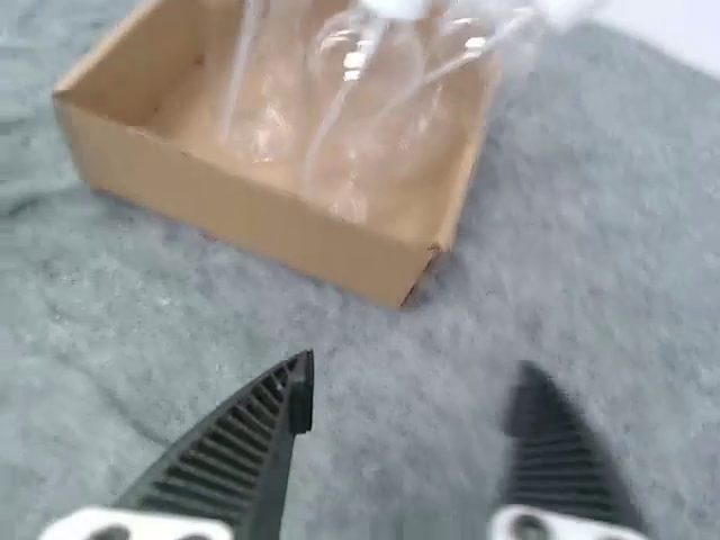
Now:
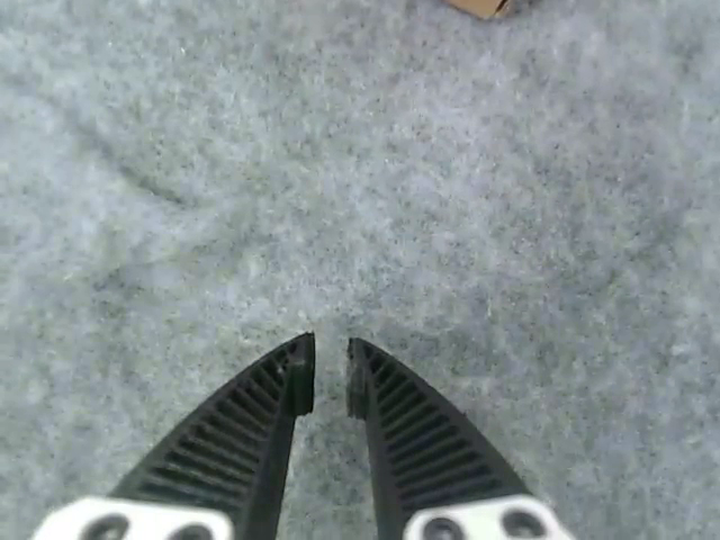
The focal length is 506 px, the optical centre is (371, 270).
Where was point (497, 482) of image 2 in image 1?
on the gripper
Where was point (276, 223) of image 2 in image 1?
hidden
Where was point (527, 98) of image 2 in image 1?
[426, 362]
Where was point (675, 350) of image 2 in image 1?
out of view
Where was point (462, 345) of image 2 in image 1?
out of view
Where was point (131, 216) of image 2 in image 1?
[133, 458]
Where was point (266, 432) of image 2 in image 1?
on the gripper
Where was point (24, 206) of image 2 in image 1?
[52, 451]
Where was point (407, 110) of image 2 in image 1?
[343, 372]
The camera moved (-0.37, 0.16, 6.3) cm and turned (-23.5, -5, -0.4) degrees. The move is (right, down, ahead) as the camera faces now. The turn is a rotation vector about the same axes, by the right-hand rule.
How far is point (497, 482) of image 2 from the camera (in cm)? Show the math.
Match in image 1: it moves with the camera, so can't triangulate
Depth by eye ≈ 8.5 cm
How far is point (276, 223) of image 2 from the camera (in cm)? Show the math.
Match in image 1: hidden, so can't triangulate
Depth by eye ≈ 14.3 cm
